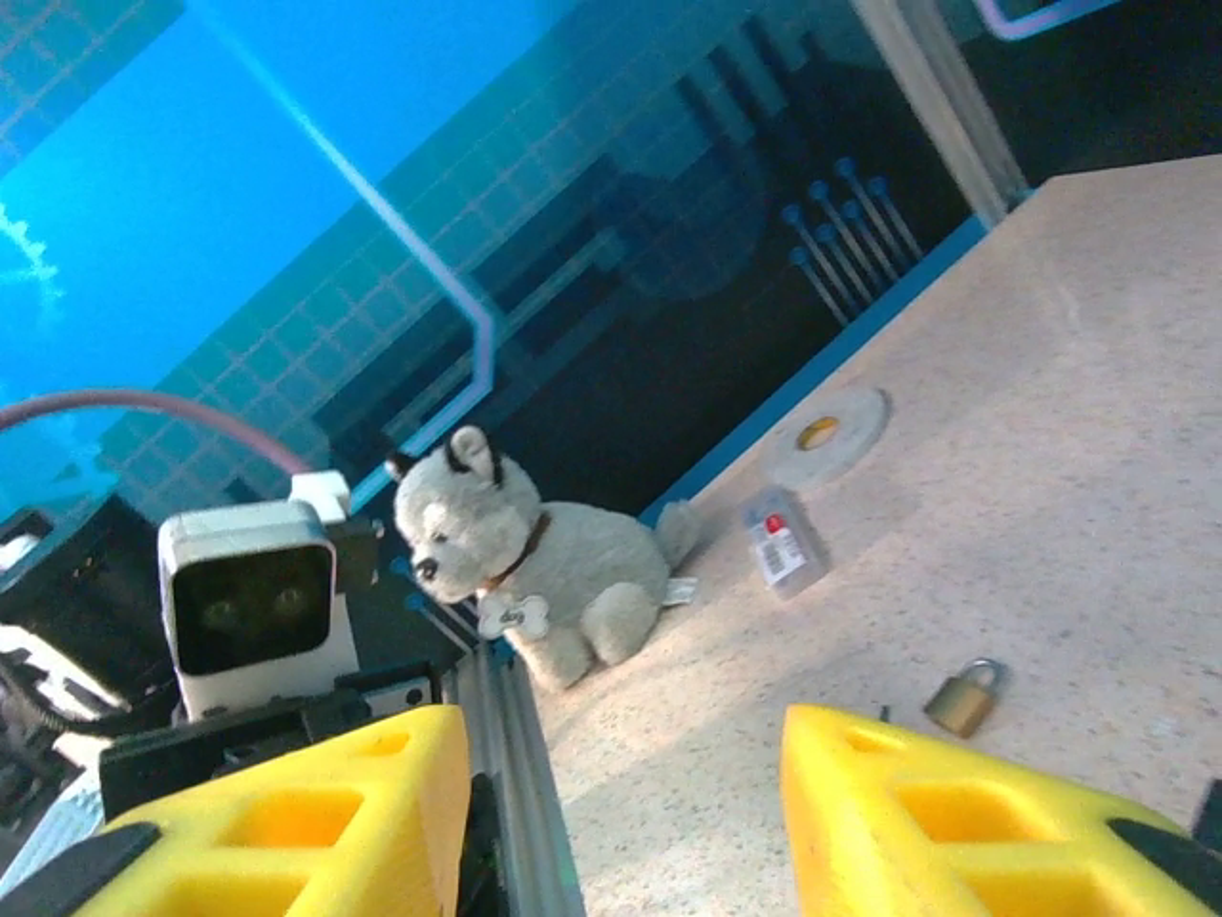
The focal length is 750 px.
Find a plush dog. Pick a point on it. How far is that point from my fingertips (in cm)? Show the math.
Where the fingertips would meet: at (624, 744), depth ≈ 9.3 cm
Plush dog: at (566, 577), depth ≈ 57.9 cm
Forward = object depth - fingertip depth = 57.9 - 9.3 = 48.6 cm
Right of the fingertips ≈ -3.8 cm
Down from the fingertips ≈ 5.2 cm
Straight-line distance = sqrt(forward^2 + right^2 + down^2) = sqrt(48.6^2 + (-3.8)^2 + 5.2^2) = 49.0 cm
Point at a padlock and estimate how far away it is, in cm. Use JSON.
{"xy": [965, 698], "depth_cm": 36.5}
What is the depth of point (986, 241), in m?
0.73
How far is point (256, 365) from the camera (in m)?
0.68
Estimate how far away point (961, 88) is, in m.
0.74
